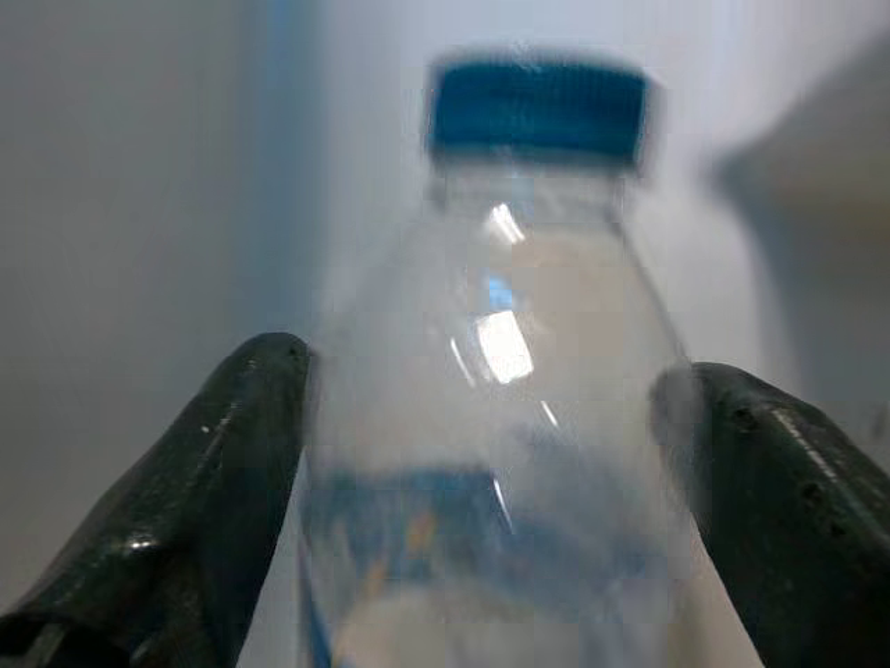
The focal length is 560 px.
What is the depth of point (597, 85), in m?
0.077
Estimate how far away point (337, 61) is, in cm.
11.7
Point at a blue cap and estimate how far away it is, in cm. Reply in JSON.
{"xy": [548, 105], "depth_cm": 7.2}
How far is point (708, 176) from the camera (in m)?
0.104
